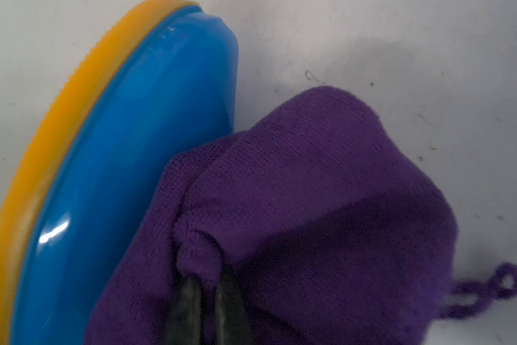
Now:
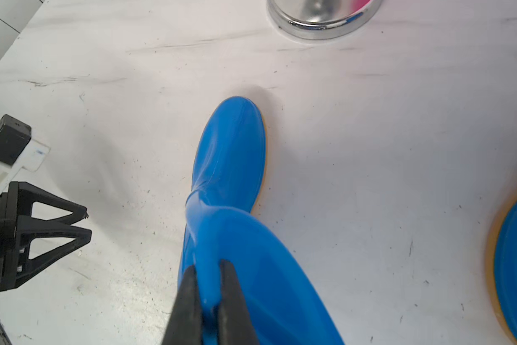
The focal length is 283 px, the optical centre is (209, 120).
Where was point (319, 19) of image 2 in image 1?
out of view
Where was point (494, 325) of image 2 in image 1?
out of view
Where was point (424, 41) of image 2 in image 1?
out of view
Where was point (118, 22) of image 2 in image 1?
out of view
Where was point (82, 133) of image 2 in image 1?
out of view
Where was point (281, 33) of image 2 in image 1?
out of view
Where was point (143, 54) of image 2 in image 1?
out of view
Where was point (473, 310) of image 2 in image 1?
out of view
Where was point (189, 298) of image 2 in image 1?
on the gripper
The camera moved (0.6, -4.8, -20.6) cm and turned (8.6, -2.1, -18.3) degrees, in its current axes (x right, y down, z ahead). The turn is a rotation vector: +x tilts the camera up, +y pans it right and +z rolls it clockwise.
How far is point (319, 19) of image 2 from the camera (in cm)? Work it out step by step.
In image 1: out of view, so can't triangulate
Estimated depth ≈ 35.9 cm
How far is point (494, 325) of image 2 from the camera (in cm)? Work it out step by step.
In image 1: out of view, so can't triangulate
Estimated depth ≈ 23.8 cm
